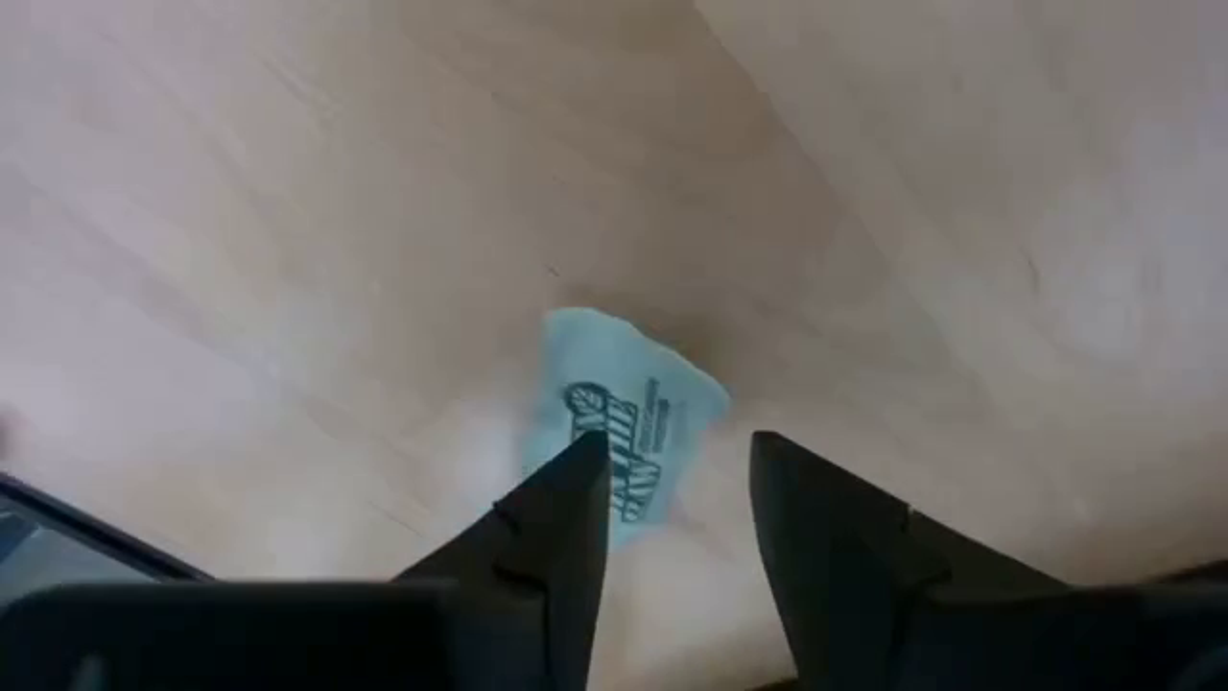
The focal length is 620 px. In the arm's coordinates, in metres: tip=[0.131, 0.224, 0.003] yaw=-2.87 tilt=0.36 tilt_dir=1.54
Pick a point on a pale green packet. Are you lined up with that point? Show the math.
Pale green packet: at (624, 432)
Going straight down, the gripper lands at: (680, 389)
Error right in the picture ≈ -0.011 m
Error up in the picture ≈ -0.014 m
Picture right, in the arm's axes = (cos(yaw), sin(yaw)) = (cos(-2.87), sin(-2.87)) = (-0.963, -0.268)
Picture up, in the arm's axes = (-sin(yaw), cos(yaw)) = (0.268, -0.963)
Move = error right × picture right + error up × picture up = -0.011 × (-0.963, -0.268) + (-0.014) × (0.268, -0.963) = (0.007, 0.016) m
Goal = tip + move = (0.131, 0.224) + (0.007, 0.016) = (0.138, 0.240) m
Distance to move = √(0.007² + 0.016²) = 0.017 m
Lined up (within 0.02 m)? 0.017 < 0.02, so yes
